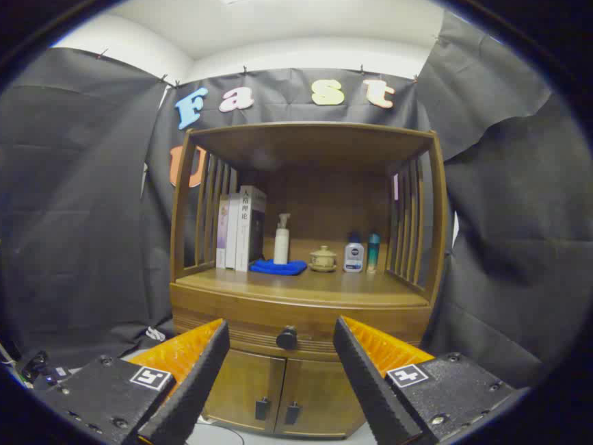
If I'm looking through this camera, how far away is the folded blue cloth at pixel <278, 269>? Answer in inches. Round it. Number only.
23

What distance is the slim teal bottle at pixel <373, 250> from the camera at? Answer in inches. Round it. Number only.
26

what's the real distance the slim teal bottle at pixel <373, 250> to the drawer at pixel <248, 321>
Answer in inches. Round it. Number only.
18

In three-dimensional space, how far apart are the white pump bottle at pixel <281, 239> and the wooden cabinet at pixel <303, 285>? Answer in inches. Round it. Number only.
9

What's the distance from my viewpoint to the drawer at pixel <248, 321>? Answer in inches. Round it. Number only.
14

